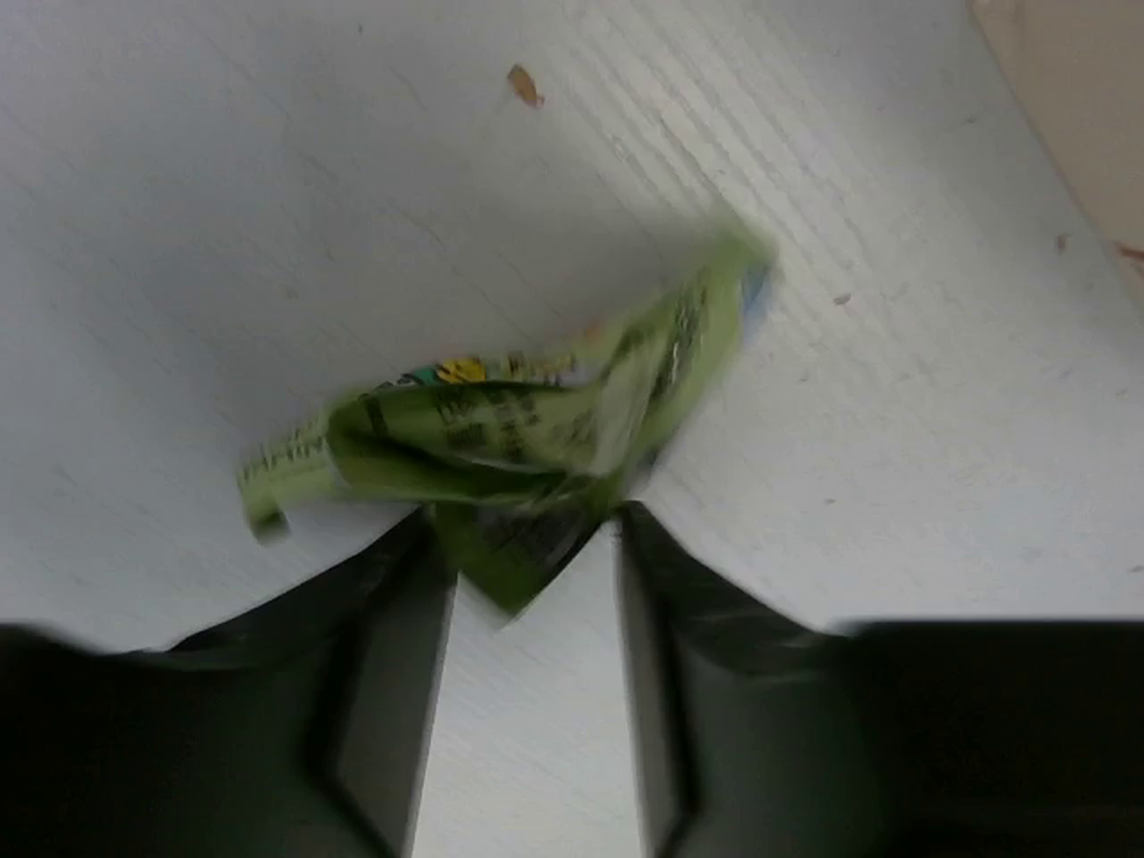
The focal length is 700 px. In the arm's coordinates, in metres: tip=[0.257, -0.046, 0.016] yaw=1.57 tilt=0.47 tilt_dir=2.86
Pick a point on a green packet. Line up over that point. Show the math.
Green packet: at (519, 447)
Going straight down, the gripper lands at: (533, 514)
Gap right in the image ≈ -0.003 m
Gap up in the image ≈ 0.024 m
Image right, in the arm's axes = (cos(yaw), sin(yaw)) = (cos(1.57), sin(1.57)) = (0.001, 1.000)
Image up, in the arm's axes = (-sin(yaw), cos(yaw)) = (-1.000, 0.001)
Move = gap right · image right + gap up · image up = -0.003 · (0.001, 1.000) + 0.024 · (-1.000, 0.001) = (-0.024, -0.003) m
Goal = tip + move = (0.257, -0.046) + (-0.024, -0.003) = (0.233, -0.049) m
Distance to move = √((-0.024)² + (-0.003)²) = 0.024 m
Lined up to begin with (within 0.02 m)? 0.024 ≥ 0.02, so no
